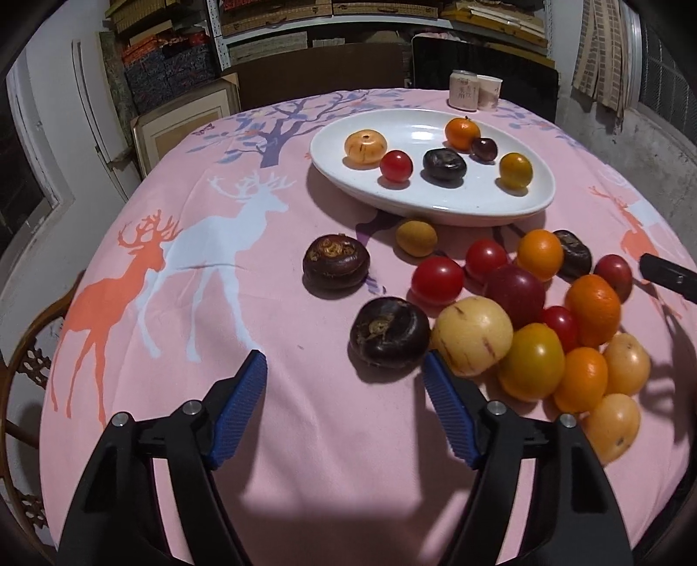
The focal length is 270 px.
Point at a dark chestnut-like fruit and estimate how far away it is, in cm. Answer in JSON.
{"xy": [389, 332], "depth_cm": 12.4}
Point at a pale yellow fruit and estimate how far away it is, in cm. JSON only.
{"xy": [475, 336], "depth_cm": 10.1}
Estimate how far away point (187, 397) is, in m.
0.126
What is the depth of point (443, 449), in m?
0.104
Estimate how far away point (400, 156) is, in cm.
21.3
